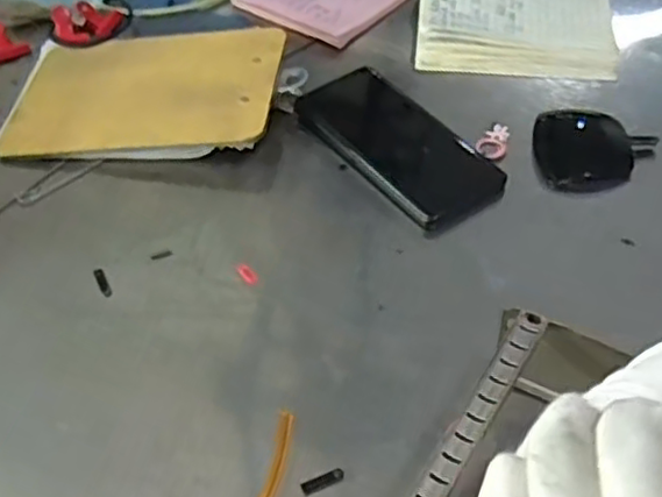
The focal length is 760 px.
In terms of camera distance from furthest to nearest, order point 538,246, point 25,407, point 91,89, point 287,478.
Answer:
1. point 91,89
2. point 538,246
3. point 25,407
4. point 287,478

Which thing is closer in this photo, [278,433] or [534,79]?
[278,433]

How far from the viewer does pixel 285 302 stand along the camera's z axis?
1.604ft

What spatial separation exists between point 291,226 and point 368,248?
5.9 centimetres

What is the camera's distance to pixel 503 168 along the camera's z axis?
560mm

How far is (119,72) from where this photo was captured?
25.04 inches

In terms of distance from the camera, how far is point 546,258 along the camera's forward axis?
0.506 metres

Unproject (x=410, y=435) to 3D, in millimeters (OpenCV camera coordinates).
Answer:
(44, 105, 415)

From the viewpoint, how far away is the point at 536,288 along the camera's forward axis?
1.599ft

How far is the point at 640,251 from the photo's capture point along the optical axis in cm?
49.9

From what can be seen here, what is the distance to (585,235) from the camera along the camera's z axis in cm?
51.8

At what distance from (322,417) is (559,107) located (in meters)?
0.330

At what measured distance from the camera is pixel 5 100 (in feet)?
2.113

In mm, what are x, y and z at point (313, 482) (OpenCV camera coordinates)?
(-9, 125, 400)

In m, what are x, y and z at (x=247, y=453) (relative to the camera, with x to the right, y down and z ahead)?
(-0.046, 0.113, 0.414)

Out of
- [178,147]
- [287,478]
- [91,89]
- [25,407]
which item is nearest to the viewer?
[287,478]

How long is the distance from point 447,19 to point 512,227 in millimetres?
236

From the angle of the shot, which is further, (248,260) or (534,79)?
(534,79)

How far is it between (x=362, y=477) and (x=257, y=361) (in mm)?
100

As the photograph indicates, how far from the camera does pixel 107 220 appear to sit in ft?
1.788

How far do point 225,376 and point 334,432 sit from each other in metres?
0.075

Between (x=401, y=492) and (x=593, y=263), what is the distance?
0.704 ft

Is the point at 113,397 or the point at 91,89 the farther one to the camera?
the point at 91,89
